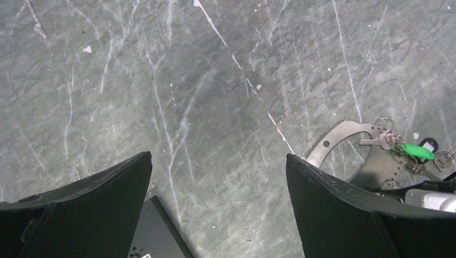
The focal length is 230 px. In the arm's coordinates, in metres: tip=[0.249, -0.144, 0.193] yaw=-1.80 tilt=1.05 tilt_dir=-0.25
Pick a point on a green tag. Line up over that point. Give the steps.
Green tag: at (415, 150)
Where the gripper would land: (217, 163)
Error right in the image ≈ 0.279 m
Error up in the image ≈ 0.022 m
Image right, in the arm's axes = (cos(yaw), sin(yaw)) = (cos(-1.80), sin(-1.80)) = (-0.227, -0.974)
Image up, in the arm's axes = (-sin(yaw), cos(yaw)) = (0.974, -0.227)
Move = error right * image right + error up * image up = 0.279 * (-0.227, -0.974) + 0.022 * (0.974, -0.227) = (-0.042, -0.277) m
New position = tip + move = (0.249, -0.144) + (-0.042, -0.277) = (0.207, -0.421) m
Length of the move = sqrt((-0.042)^2 + (-0.277)^2) = 0.280 m
Already lined up (within 0.02 m)? 0.280 >= 0.02, so no
